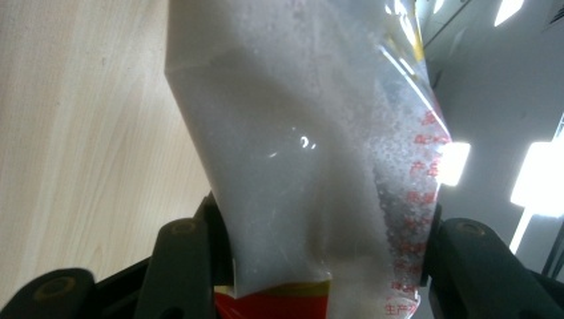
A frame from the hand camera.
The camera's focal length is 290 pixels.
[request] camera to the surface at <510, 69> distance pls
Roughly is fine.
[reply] 259 centimeters
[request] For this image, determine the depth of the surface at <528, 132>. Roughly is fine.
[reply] 237 centimeters
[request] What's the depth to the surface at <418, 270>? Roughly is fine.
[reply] 8 centimeters
